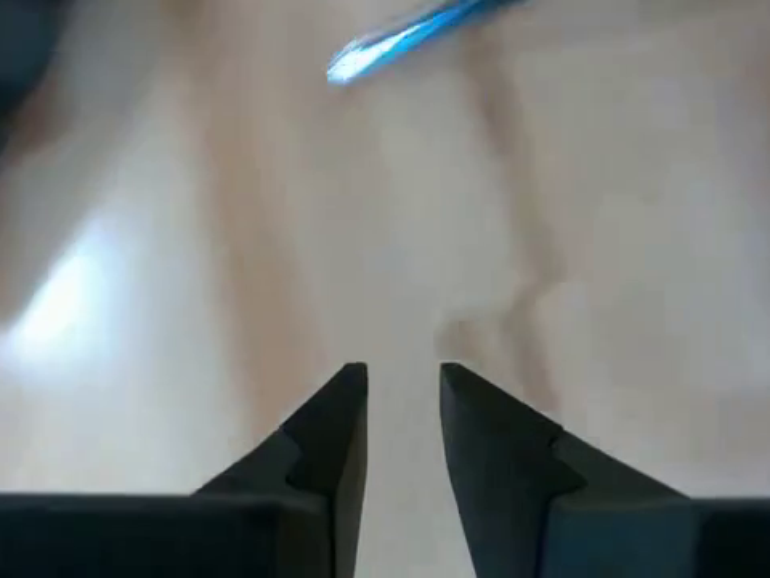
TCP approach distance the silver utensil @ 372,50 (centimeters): 11.4
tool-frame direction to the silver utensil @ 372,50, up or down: up
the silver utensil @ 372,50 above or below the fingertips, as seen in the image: above
